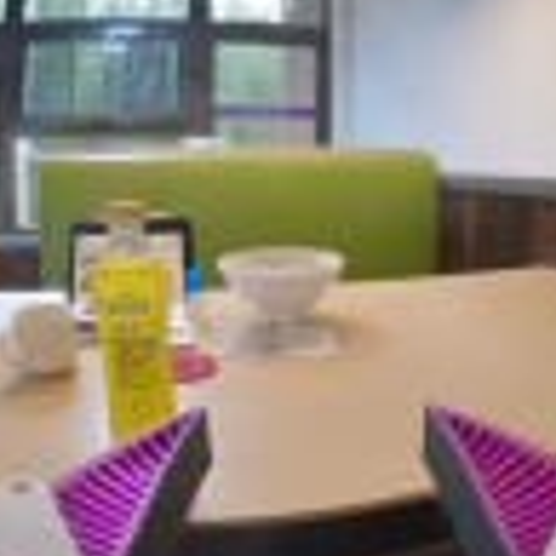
From this vantage point, how far off is the point at (x=42, y=220)? Measure in meters.
Answer:
1.44 m
Between the yellow bottle at (x=134, y=341) and the white bowl at (x=278, y=289), which is nearer the lens?
Answer:
the yellow bottle
Along the viewing direction, how far away is the point at (x=54, y=278)? Measure in meters.
Answer:
1.47 m
